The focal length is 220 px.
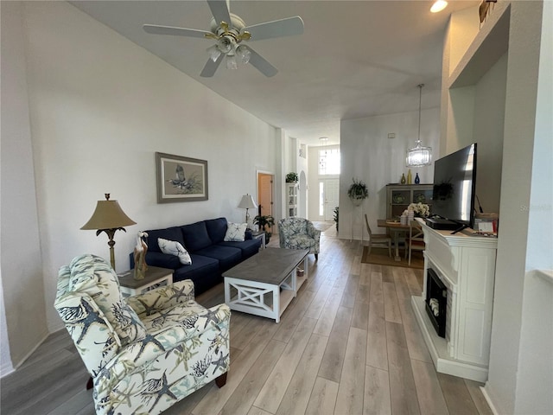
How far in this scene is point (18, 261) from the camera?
1874 millimetres

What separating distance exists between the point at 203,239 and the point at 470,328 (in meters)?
3.40

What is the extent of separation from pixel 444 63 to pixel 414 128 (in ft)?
11.3

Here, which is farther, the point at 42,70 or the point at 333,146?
the point at 333,146

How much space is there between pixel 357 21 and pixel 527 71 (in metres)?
1.89

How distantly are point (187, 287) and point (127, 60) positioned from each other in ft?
9.59

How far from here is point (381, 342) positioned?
2.07 meters

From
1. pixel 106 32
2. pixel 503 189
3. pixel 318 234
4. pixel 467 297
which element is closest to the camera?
pixel 503 189

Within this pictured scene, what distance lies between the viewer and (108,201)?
2004 millimetres

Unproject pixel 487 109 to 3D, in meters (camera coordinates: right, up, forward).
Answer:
(1.94, 0.90, 2.04)

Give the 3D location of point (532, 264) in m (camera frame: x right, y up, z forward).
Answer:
(1.35, -0.30, 1.18)

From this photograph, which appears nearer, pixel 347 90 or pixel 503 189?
pixel 503 189

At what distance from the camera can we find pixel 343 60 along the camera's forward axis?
3254 millimetres

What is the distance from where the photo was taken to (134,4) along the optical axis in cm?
226

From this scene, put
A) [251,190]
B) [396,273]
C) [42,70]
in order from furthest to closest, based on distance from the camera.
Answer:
[251,190], [396,273], [42,70]

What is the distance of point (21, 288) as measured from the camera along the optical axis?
6.21 feet

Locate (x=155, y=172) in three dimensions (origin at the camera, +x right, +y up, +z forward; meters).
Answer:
(-1.77, 0.51, 3.26)

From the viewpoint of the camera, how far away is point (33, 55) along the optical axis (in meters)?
2.07

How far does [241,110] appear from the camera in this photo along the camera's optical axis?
17.3 feet

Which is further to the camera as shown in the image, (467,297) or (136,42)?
(136,42)

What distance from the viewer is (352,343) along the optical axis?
6.78 feet

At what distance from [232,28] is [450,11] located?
2.36m

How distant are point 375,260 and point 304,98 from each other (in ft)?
11.8
